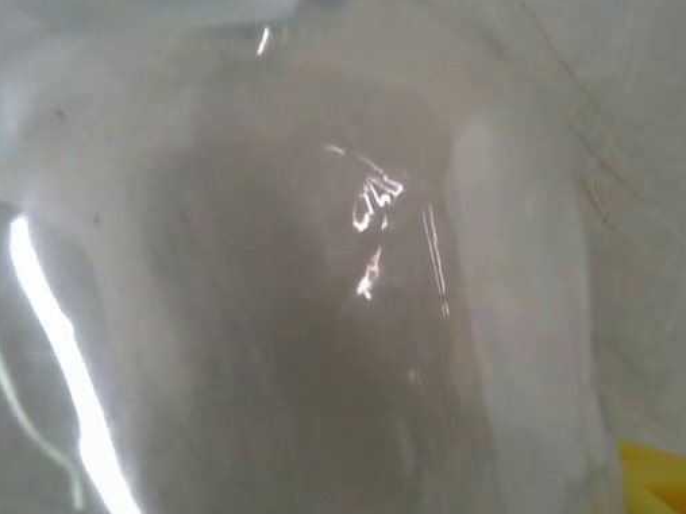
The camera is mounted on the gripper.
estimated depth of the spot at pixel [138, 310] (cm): 8.9
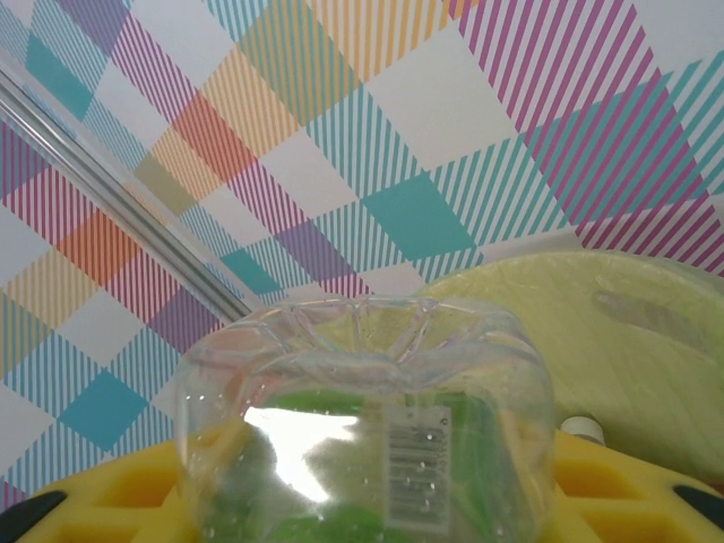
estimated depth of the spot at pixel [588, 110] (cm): 27.7
